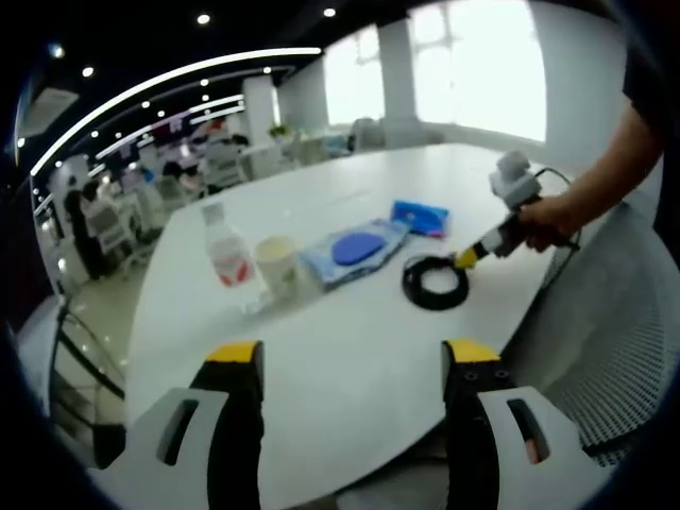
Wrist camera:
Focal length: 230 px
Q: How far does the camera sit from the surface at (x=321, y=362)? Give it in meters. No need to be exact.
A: approximately 0.24m
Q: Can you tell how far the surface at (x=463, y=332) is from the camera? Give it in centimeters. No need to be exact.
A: approximately 25cm
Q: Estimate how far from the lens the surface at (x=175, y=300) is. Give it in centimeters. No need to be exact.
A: approximately 34cm
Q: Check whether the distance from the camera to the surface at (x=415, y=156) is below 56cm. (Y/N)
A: N
